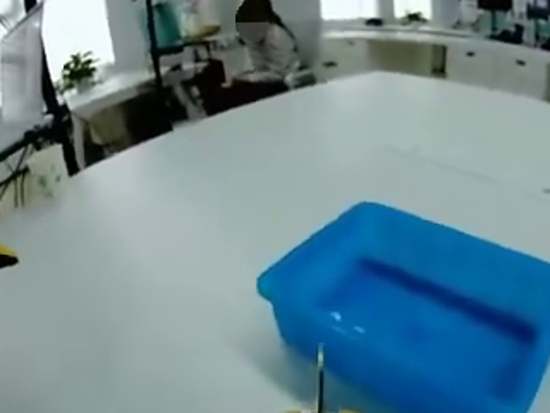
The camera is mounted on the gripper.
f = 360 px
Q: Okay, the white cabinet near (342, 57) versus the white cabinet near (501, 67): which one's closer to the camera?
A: white cabinet near (501, 67)
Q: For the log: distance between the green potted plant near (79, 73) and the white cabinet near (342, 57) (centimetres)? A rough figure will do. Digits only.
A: 235
